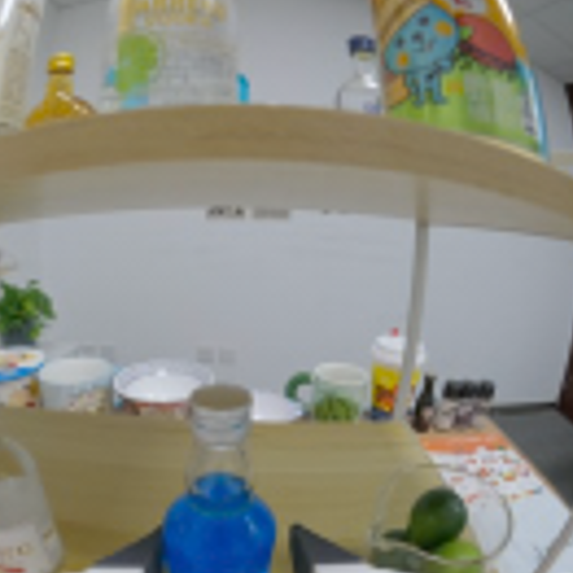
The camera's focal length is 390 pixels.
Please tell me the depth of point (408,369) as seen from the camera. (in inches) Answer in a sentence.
Relative to the camera, point (408,369) sits at a depth of 11.3 inches.
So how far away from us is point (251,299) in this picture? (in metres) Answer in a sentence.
Point (251,299) sits 1.938 metres from the camera.
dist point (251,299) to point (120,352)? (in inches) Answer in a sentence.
Measured point to point, point (251,299) and point (120,352) are 30.2 inches apart.
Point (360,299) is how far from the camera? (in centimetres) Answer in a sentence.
The distance from the camera to point (360,299) is 200.3 centimetres.
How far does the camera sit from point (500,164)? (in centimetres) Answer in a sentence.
The depth of point (500,164) is 6.8 centimetres.
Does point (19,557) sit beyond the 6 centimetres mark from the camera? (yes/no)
yes
